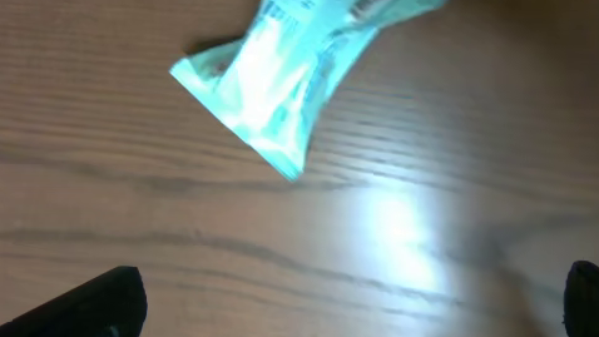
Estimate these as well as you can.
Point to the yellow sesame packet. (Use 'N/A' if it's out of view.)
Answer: N/A
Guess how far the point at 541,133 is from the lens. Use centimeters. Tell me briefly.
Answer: Depth: 20.3 cm.
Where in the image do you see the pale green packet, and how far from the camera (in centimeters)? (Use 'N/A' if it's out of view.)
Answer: 302,40, 18.3 cm
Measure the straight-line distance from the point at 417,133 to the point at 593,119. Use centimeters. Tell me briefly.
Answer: Approximately 9.0 cm.
